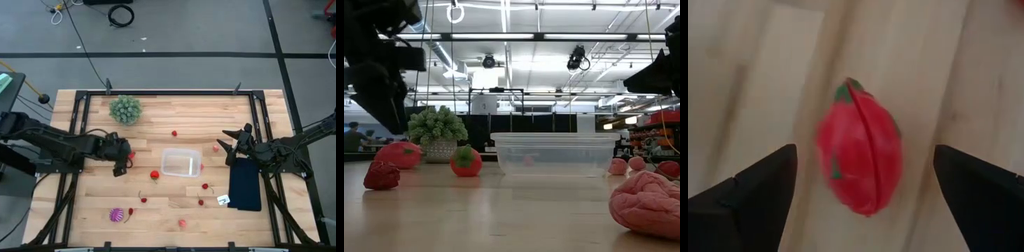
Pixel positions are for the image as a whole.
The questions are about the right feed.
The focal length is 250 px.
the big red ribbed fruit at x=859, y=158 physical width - 5.5cm
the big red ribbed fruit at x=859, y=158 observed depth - 12.8cm
